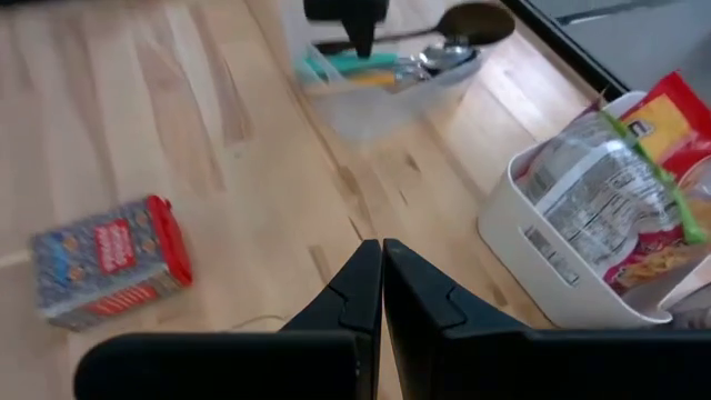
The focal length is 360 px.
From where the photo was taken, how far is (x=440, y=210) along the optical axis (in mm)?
334

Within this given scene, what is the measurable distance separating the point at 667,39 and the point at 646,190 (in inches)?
106.16

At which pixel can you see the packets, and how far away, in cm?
[604,195], 22.6 cm

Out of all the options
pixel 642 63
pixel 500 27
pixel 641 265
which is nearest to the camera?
pixel 641 265

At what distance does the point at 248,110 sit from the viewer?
0.371m

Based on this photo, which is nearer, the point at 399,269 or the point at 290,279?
the point at 399,269

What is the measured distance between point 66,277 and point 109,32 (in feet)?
1.047

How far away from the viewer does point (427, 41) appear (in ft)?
1.492

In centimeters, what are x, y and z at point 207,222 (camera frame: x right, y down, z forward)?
(-12.3, 2.1, 30.4)

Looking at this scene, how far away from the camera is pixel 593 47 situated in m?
1.993

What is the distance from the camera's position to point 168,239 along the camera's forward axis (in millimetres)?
249

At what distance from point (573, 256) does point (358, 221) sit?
165 mm

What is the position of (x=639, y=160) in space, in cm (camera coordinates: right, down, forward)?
(17.8, -2.3, 22.2)

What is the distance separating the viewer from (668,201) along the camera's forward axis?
20.9 cm

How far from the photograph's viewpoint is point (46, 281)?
223mm

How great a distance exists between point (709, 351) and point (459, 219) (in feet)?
0.992

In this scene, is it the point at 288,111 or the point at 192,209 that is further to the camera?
the point at 288,111

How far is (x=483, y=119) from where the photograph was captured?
401 millimetres
